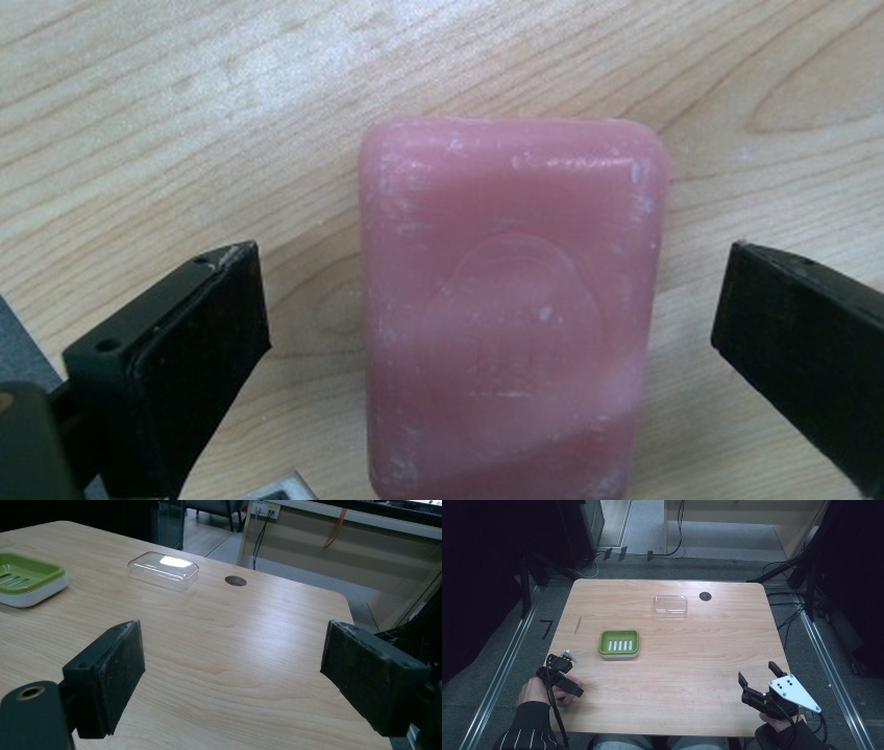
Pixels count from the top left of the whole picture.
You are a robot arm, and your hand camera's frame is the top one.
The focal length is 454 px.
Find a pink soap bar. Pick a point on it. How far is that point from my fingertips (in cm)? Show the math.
Where the fingertips would meet: at (482, 258), depth ≈ 11.2 cm
Pink soap bar: at (512, 313), depth ≈ 7.7 cm
Ahead = object depth - fingertip depth = 7.7 - 11.2 = -3.5 cm
Right of the fingertips ≈ 0.2 cm
Down from the fingertips ≈ 0.9 cm
Total distance = √(ahead² + right² + down²) = √((-3.5)² + 0.2² + 0.9²) = 3.6 cm
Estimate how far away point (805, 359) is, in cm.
7.1
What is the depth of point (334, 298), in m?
0.109
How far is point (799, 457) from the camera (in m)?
0.118
